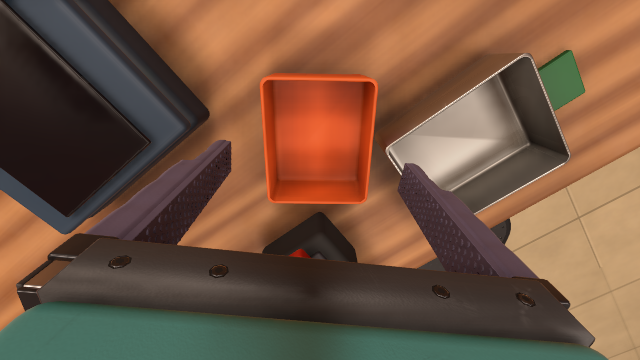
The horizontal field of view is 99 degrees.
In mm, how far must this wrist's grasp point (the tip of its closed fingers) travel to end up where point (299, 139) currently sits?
103

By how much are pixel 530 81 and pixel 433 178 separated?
0.129 m

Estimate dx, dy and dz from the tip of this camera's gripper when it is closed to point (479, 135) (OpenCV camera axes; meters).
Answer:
(0.178, -0.039, 0.095)

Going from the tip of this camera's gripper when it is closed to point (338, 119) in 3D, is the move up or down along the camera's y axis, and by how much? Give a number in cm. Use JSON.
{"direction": "up", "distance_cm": 5.5}

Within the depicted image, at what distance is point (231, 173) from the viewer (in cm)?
32.1

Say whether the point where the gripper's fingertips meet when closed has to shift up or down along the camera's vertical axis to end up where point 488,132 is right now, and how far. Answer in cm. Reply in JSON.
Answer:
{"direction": "up", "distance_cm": 4.2}

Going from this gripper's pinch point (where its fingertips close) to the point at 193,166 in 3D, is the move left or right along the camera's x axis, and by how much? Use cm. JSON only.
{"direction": "left", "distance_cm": 6.7}

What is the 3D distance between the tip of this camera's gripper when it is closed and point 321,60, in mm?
127

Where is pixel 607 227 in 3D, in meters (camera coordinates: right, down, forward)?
(1.393, 0.230, 1.329)

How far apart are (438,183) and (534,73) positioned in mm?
140

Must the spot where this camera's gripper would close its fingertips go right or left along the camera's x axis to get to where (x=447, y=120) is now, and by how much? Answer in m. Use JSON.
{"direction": "right", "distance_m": 0.139}

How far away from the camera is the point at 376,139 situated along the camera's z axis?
29.3 centimetres

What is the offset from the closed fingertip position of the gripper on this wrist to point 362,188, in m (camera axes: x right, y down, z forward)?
(0.046, 0.019, 0.078)

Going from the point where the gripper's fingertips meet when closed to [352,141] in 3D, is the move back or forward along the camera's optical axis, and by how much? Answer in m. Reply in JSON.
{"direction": "forward", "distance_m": 0.096}

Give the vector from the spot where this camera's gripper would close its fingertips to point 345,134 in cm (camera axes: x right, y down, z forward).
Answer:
(3.0, -4.0, 9.3)

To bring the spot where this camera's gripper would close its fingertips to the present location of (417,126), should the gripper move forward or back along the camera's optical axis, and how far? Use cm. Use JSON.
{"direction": "forward", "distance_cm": 3.8}

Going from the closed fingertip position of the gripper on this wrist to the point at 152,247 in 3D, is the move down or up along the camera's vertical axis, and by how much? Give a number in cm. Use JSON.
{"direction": "down", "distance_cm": 2.8}

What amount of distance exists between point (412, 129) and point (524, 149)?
0.518 ft

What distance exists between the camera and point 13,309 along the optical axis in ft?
1.327

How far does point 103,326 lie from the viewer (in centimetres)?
5.2
